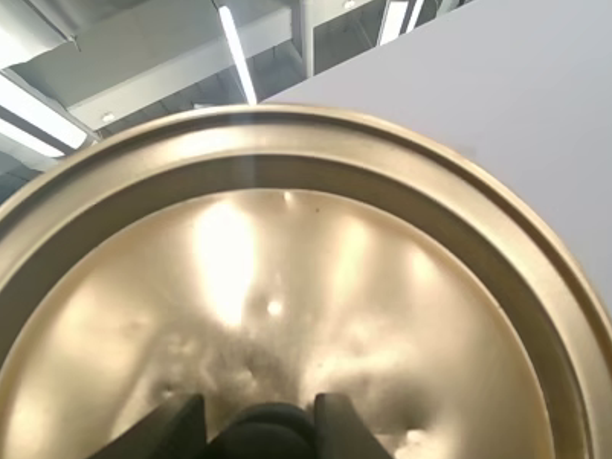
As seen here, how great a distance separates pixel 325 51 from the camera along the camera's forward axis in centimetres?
303.4

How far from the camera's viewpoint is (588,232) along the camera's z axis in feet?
1.128

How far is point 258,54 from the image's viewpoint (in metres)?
2.905

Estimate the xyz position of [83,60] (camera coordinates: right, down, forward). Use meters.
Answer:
(-0.887, -0.672, 2.443)

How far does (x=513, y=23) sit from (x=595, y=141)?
9.7 cm

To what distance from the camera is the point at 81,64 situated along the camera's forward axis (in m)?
2.458

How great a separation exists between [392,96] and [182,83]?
2.601 m

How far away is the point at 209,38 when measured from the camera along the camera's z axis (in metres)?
2.604

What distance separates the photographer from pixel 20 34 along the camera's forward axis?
2.195m

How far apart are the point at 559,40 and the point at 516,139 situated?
0.256ft

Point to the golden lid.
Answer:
[269,324]

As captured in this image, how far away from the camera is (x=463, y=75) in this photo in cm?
38.6

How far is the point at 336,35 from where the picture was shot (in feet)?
9.906

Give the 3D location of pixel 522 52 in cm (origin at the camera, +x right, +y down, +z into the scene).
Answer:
(14.0, -11.4, 38.8)
